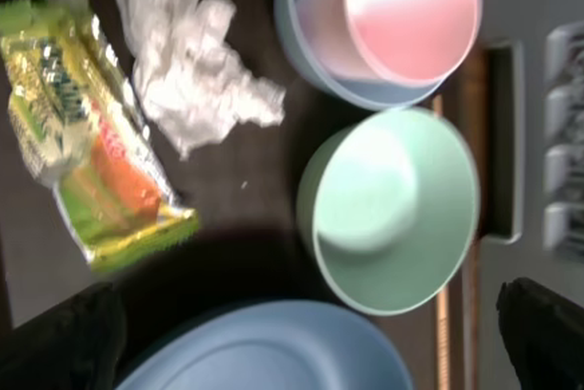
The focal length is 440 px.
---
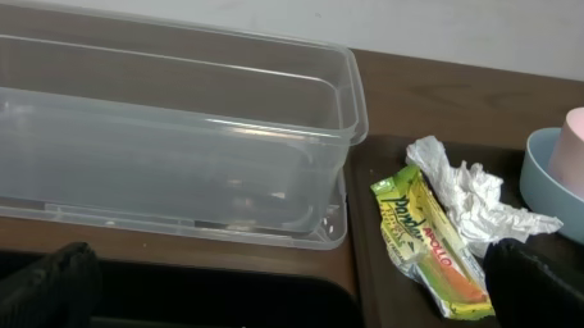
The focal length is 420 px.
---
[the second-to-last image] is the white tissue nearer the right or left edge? left
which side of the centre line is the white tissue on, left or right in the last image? right
